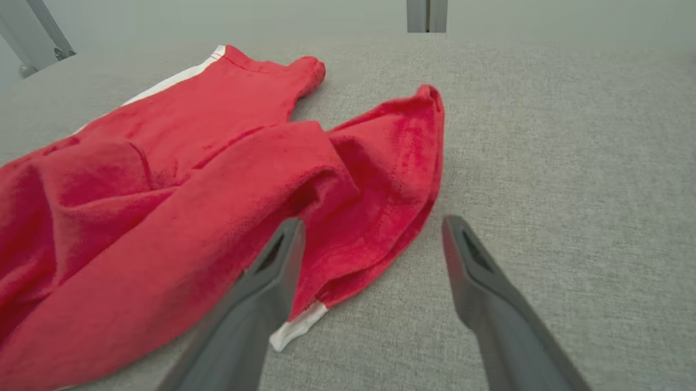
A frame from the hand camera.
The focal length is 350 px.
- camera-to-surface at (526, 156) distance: 0.202 m
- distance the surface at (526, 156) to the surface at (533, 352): 0.165 m
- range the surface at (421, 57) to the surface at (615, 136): 0.173 m
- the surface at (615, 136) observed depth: 0.205 m
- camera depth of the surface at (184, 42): 0.439 m
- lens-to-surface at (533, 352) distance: 0.063 m
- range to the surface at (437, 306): 0.151 m
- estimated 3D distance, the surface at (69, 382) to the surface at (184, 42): 0.409 m
